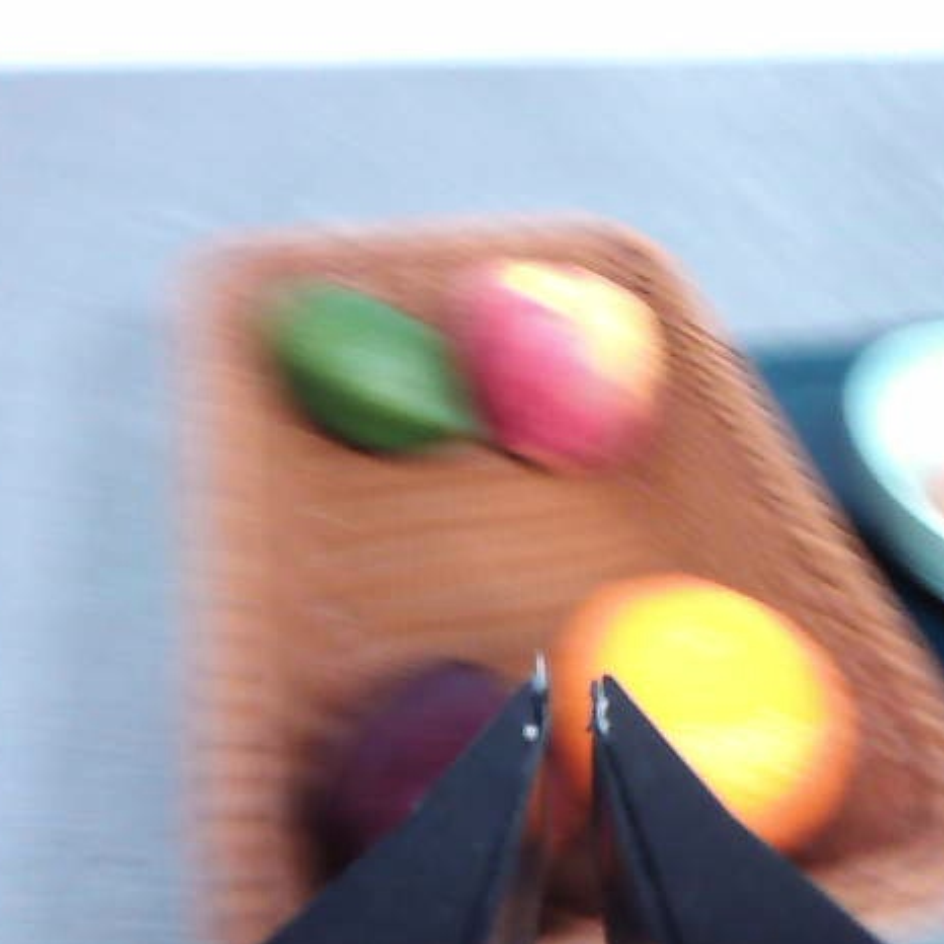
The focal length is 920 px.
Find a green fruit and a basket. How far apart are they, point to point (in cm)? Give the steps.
Green fruit: pixel (375, 375), depth ≈ 34.1 cm
Basket: pixel (347, 566), depth ≈ 33.7 cm
Difference in the image plane ≈ 7.1 cm
Depth difference = 34.1 - 33.7 = 0.4 cm
Distance = √(difference in the image plane² + depth difference²) = √(7.1² + 0.4²) = 7.1 cm
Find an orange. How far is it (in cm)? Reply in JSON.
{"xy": [748, 699], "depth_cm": 24.5}
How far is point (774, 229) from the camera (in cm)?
54.9
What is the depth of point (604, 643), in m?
0.261
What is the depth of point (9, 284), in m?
0.448
